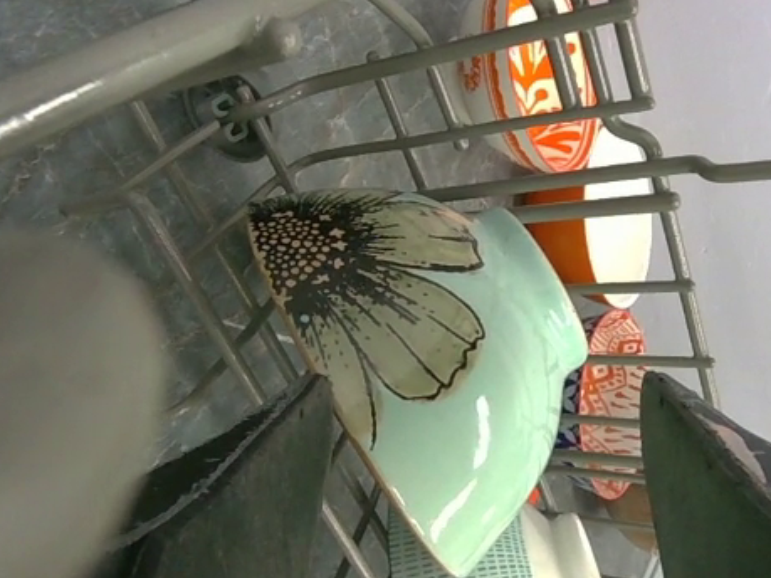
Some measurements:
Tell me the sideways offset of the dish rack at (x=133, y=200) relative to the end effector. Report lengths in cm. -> 11.3 cm left
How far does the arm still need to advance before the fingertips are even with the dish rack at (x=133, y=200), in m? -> 0.091 m
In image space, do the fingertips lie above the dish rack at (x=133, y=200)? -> no
